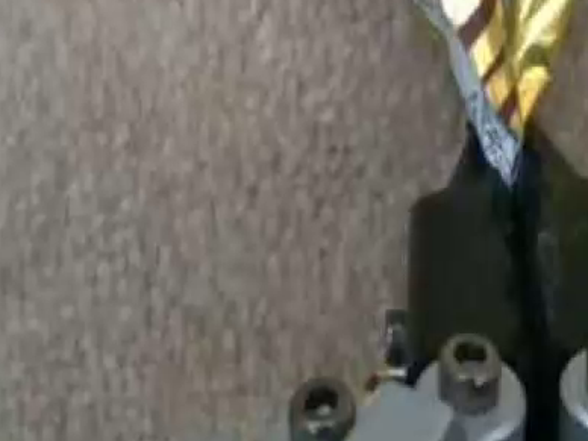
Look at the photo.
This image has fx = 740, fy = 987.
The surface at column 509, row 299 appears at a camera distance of 0.10 meters.
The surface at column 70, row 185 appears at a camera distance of 0.14 meters.
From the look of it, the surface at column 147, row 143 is 0.14 meters from the camera.
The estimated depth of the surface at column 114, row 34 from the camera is 0.14 meters.
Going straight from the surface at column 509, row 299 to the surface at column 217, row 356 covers 0.05 meters.
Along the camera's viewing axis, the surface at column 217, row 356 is 0.13 meters out.
